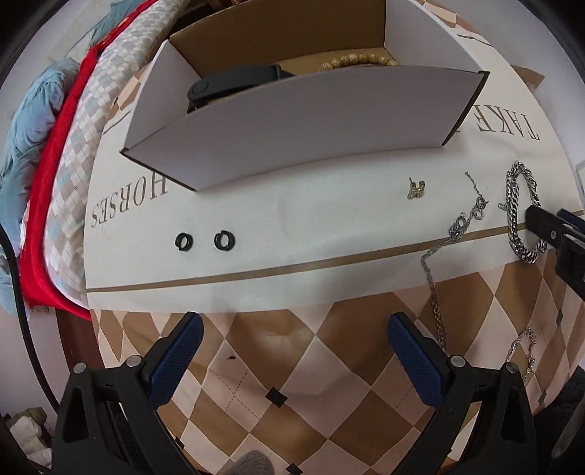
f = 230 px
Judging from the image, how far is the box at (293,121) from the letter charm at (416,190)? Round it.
The distance is about 0.08 m.
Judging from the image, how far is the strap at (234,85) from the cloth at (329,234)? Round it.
The distance is about 0.10 m.
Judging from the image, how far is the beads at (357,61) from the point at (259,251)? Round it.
The distance is about 0.17 m.
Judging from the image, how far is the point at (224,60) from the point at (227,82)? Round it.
The distance is about 0.09 m.
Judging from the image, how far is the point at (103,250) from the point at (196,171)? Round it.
The distance is about 0.16 m.
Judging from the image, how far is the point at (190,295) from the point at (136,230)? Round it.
The distance is about 0.08 m.
